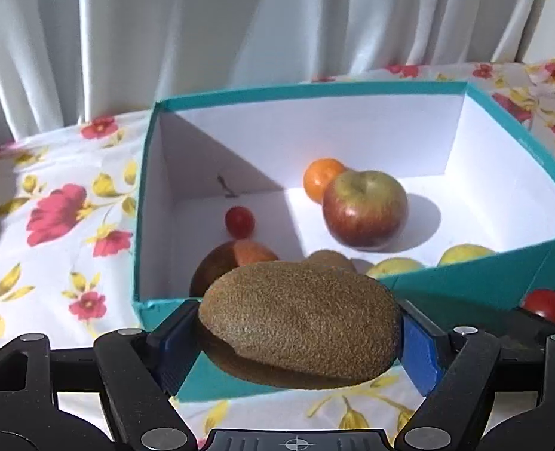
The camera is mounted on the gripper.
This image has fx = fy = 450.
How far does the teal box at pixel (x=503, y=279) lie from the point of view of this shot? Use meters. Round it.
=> 0.24 m
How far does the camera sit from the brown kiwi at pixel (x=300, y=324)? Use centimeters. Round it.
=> 12 cm
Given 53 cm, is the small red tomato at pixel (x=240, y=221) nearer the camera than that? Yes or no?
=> yes
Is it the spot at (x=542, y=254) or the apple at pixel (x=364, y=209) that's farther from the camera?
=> the apple at pixel (x=364, y=209)
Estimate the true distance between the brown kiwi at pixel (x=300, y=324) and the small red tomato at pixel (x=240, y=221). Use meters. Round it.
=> 0.26 m
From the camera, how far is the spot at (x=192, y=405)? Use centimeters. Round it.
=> 27 cm
